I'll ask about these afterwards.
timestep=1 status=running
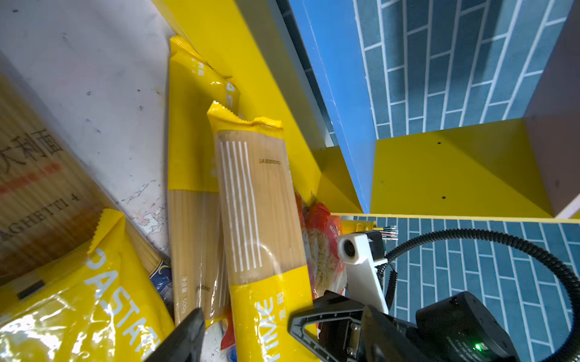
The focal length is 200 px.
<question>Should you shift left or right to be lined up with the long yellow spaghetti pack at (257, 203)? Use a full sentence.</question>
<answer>With the gripper as reference, the long yellow spaghetti pack at (257, 203) sits to the left.</answer>
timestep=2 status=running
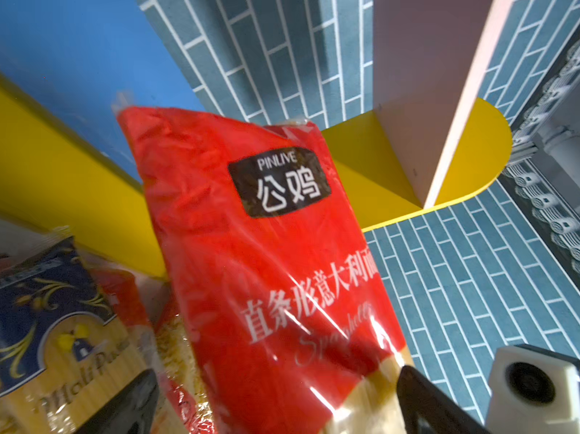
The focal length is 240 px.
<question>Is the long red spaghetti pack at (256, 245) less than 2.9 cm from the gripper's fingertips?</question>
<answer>No.</answer>
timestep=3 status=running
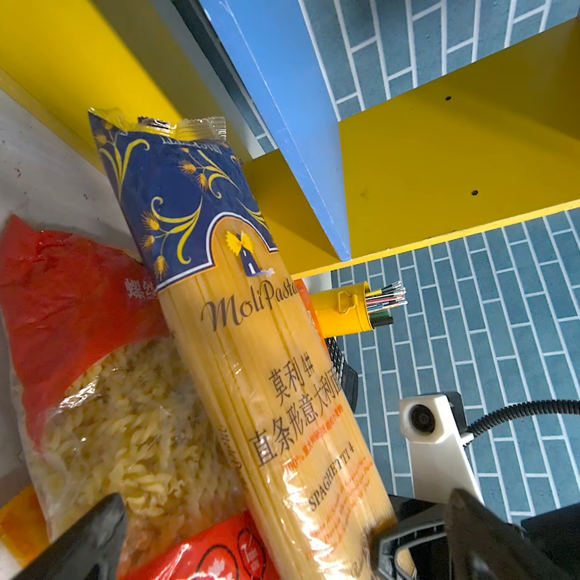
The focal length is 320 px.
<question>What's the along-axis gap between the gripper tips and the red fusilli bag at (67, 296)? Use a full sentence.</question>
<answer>In the gripper's forward direction, the gap from the tips to the red fusilli bag at (67, 296) measures 8.8 cm.</answer>
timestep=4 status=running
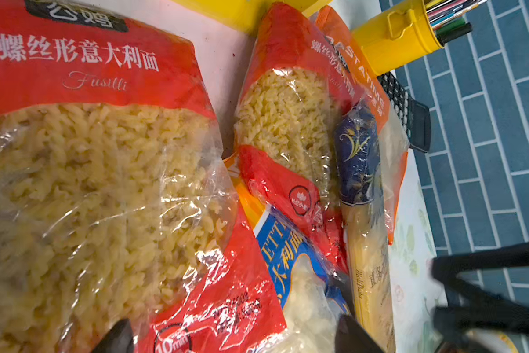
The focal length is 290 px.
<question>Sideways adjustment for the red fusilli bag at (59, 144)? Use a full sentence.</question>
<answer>The left/right gap between the gripper fingers and the red fusilli bag at (59, 144) measures 7.6 cm to the left.</answer>
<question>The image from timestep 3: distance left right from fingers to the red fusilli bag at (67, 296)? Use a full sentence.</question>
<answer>Seen from the wrist camera, the red fusilli bag at (67, 296) is offset from the fingertips by 10.5 cm to the left.</answer>
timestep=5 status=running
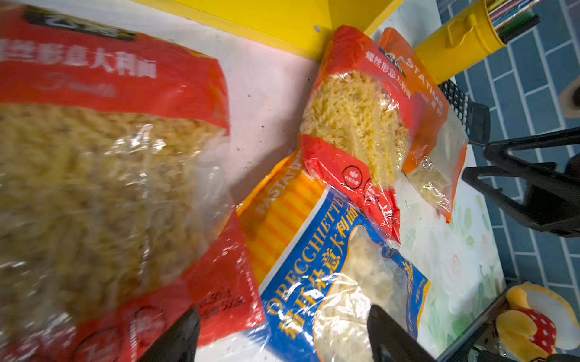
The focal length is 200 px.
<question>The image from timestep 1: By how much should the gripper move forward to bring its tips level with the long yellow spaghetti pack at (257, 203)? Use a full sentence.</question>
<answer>The long yellow spaghetti pack at (257, 203) lies ahead of the gripper tips, along the gripper axis, by 10.0 cm.</answer>
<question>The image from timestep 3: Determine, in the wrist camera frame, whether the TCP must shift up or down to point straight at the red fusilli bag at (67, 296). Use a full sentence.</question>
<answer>In the wrist camera image, pointing straight at the red fusilli bag at (67, 296) requires the gripper to move up.</answer>
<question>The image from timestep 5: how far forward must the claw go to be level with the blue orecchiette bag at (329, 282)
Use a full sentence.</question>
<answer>The forward distance from the fingertips along the gripper's pointing direction to the blue orecchiette bag at (329, 282) is 5.9 cm.</answer>
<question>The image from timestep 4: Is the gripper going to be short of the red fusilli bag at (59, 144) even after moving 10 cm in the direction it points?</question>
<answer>No.</answer>
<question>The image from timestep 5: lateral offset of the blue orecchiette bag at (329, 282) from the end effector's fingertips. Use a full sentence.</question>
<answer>To be in line with the blue orecchiette bag at (329, 282), the fingertips should slide 4.1 cm to the right.</answer>
